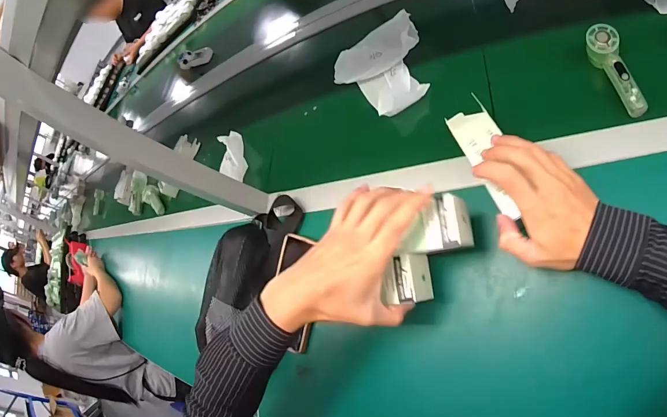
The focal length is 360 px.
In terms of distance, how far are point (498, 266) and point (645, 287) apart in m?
0.16

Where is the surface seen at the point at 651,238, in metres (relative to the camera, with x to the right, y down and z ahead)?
(0.276, 0.038, 0.220)

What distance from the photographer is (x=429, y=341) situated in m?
0.39

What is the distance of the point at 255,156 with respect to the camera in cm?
71.2

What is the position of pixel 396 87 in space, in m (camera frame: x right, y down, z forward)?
(0.086, -0.173, 0.480)

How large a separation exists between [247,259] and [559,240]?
41.2 centimetres

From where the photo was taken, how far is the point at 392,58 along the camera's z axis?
19.79 inches

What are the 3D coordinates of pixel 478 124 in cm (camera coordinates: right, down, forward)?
(15.6, -9.1, 35.7)

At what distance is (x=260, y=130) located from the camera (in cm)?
70.3

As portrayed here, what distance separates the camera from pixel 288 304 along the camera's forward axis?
0.33 metres

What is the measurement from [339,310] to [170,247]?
661mm

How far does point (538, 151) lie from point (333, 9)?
0.61m

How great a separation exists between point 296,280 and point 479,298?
0.20m

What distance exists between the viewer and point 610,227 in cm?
24.8

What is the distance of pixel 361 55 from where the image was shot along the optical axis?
1.743ft

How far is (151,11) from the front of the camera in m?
1.90

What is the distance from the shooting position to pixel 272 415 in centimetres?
49.4
